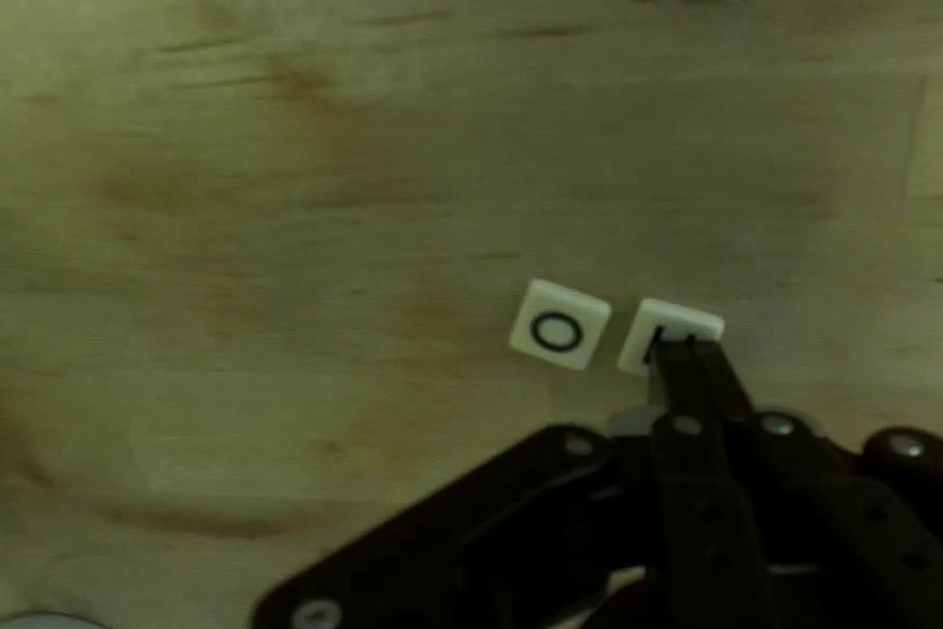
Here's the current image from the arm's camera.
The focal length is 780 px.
Is the tile at pixel <562, 315> more than 0.03 metres in width?

No.

What's the z-distance of the tile at pixel <562, 315> from the camera? Roughly is fine.

Around 0.17 metres.

